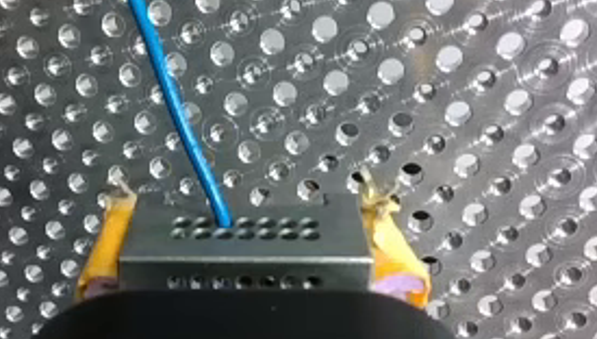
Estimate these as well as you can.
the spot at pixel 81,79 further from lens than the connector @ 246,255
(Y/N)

Y

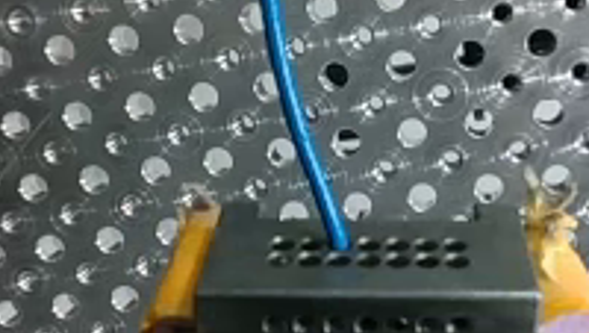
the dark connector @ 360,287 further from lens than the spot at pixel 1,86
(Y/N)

N

